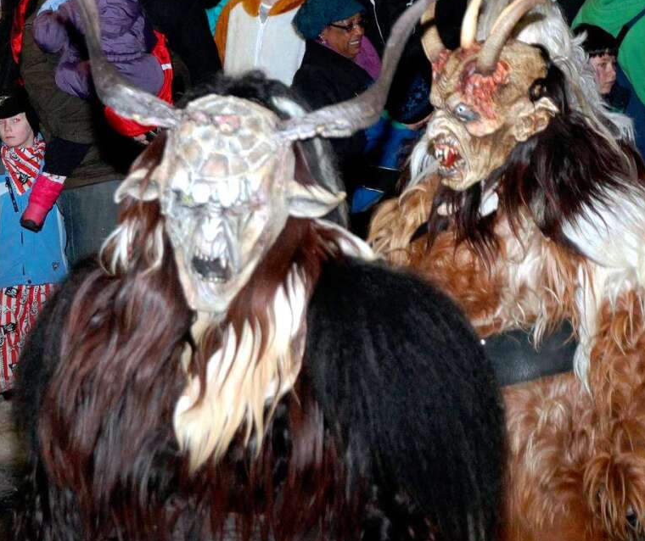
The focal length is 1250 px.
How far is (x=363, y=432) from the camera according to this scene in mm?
2637

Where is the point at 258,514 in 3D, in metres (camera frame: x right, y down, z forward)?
(-0.14, 0.52, 2.66)

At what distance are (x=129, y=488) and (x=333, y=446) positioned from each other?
0.45 meters

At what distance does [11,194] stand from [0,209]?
0.30ft

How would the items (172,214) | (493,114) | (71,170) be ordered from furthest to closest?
(71,170)
(493,114)
(172,214)

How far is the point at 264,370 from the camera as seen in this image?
2619 mm

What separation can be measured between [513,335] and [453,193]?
18.0 inches

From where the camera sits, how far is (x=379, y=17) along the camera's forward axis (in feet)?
21.8

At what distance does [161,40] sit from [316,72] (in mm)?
733

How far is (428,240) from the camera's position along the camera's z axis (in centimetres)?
373

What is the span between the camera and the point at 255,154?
8.64 feet

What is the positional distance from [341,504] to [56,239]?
12.2 ft

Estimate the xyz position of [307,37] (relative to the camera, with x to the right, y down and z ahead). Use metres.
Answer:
(-0.07, -1.10, 5.88)

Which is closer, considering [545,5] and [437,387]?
[437,387]

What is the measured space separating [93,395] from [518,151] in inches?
59.3

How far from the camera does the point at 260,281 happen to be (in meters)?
2.64

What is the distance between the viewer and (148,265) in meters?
2.69

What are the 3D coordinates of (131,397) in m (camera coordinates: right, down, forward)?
(-0.41, 0.27, 2.66)

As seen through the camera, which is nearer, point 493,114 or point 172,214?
point 172,214

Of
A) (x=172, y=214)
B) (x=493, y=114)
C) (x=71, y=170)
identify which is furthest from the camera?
(x=71, y=170)

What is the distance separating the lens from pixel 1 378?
622 cm

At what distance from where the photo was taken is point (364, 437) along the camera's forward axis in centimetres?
264

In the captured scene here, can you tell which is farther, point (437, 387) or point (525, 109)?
point (525, 109)
